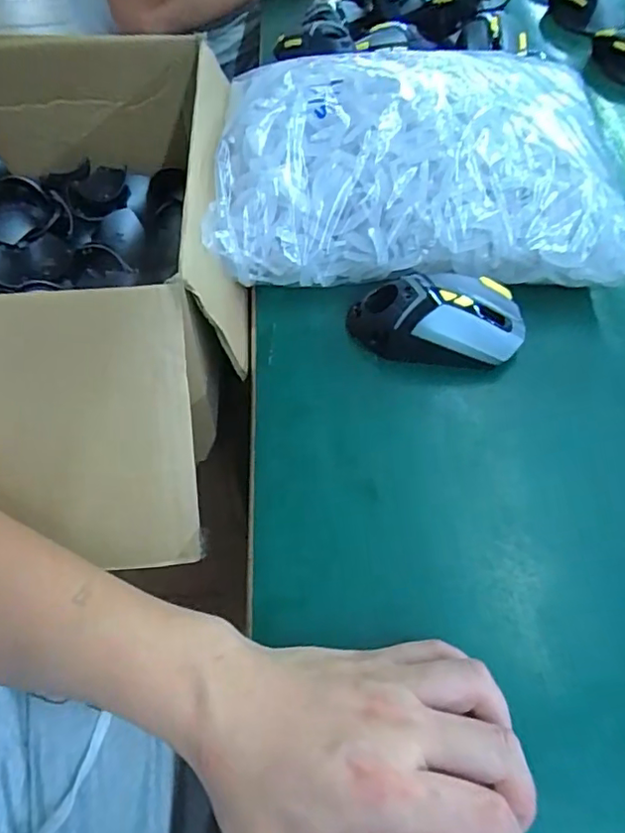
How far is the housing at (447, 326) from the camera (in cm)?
41.5
